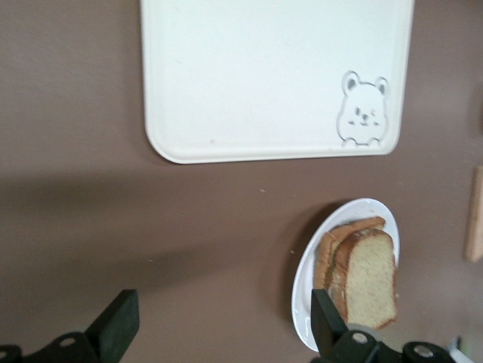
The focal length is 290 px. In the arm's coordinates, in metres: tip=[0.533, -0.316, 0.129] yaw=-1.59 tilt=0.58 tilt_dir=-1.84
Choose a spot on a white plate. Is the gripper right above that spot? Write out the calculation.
White plate: at (359, 208)
Where the gripper would land: (155, 224)
Offset right in the picture: about 0.260 m
Offset up in the picture: about -0.023 m, after correcting for the viewing angle (in raw pixels, the point is above the landing spot)
Picture right, in the arm's axes = (cos(yaw), sin(yaw)) = (cos(-1.59), sin(-1.59)) = (-0.019, -1.000)
Picture up, in the arm's axes = (-sin(yaw), cos(yaw)) = (1.000, -0.019)
Move = offset right * picture right + offset up * picture up = 0.260 * (-0.019, -1.000) + (-0.023) * (1.000, -0.019) = (-0.028, -0.260) m
New position = tip + move = (0.533, -0.316) + (-0.028, -0.260) = (0.505, -0.576) m
Length of the move = sqrt((-0.028)^2 + (-0.260)^2) = 0.262 m
Lined up (within 0.02 m)? 0.262 >= 0.02, so no
